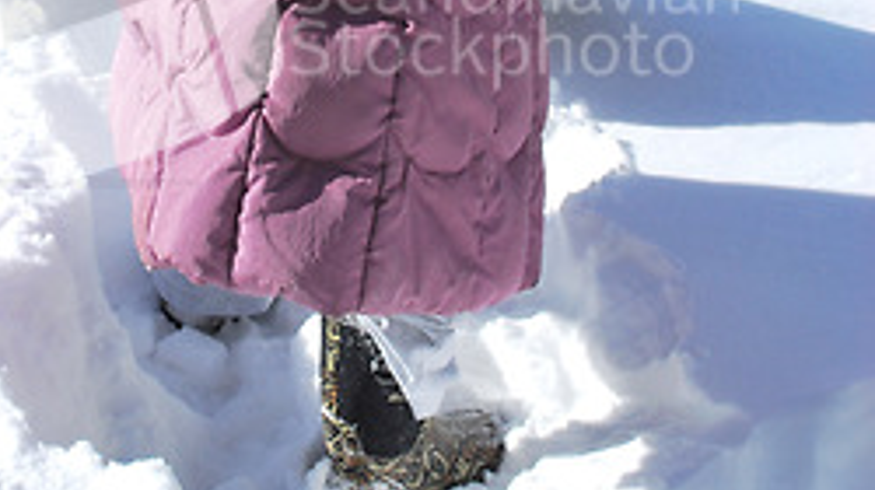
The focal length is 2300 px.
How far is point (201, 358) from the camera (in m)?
2.753
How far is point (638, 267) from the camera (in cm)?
271.5
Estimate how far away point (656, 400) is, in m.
2.540
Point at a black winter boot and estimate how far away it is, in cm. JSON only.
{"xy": [393, 428], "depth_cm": 247.1}
